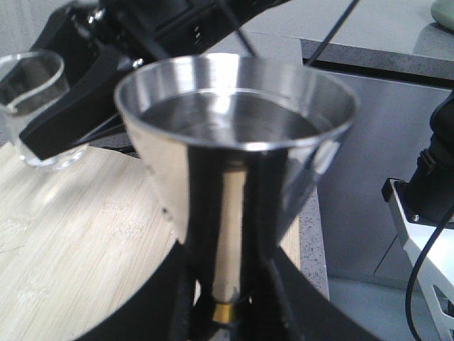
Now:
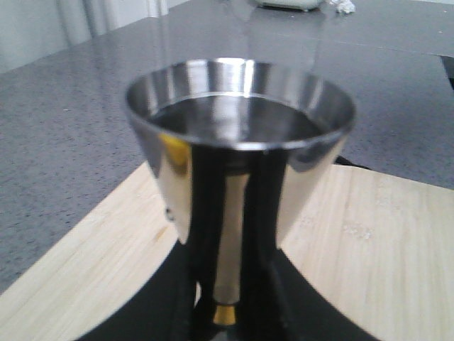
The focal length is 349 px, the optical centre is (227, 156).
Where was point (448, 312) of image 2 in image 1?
hidden
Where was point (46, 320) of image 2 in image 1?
out of view
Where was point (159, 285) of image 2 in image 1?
on the gripper
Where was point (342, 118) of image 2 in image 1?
on the gripper
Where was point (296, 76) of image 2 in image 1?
moved
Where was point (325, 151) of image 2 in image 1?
on the gripper
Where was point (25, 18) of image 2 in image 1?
out of view
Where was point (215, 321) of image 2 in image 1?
moved
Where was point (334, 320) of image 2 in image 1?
on the gripper
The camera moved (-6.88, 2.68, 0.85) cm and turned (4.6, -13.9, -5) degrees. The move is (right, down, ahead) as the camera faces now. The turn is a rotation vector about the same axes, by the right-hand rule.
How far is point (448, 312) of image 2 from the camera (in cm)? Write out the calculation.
Match in image 1: hidden, so can't triangulate
Estimated depth ≈ 20.7 cm
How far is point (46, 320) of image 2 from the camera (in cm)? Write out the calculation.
Match in image 1: out of view, so can't triangulate
Estimated depth ≈ 19.1 cm
